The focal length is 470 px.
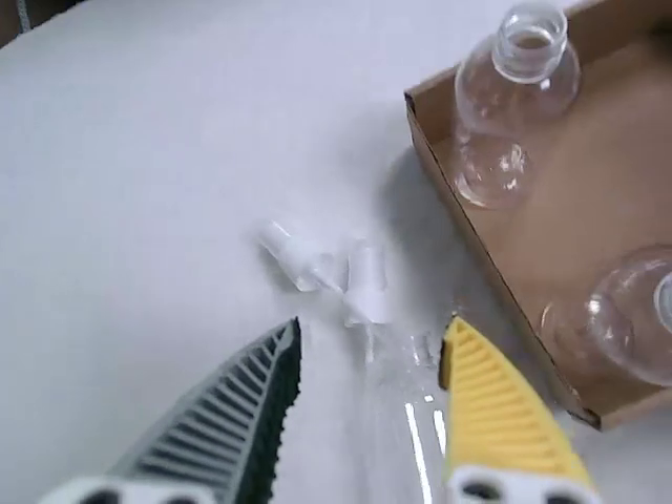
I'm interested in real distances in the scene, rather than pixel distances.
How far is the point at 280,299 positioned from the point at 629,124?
8.37 inches

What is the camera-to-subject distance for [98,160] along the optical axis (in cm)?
36.1

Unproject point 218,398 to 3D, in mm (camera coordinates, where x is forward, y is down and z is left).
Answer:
(97, 29, 24)

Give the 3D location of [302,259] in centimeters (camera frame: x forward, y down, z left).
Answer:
(26.3, 0.3, 1.9)

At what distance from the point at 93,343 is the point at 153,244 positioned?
7.6cm

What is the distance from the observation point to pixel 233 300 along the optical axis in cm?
28.9

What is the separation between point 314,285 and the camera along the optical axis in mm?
267

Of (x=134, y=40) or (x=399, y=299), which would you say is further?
(x=134, y=40)

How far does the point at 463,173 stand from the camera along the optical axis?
0.263 metres

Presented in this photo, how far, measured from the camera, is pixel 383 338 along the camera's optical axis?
25.5 cm

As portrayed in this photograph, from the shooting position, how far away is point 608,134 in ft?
0.826

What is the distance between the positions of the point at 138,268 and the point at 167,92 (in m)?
0.139

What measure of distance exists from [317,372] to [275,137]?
0.161 m

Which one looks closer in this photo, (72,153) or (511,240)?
(511,240)

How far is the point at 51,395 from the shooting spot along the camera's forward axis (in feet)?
1.042

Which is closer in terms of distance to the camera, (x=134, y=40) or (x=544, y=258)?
(x=544, y=258)

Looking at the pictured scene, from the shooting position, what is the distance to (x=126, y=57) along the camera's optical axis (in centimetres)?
38.6
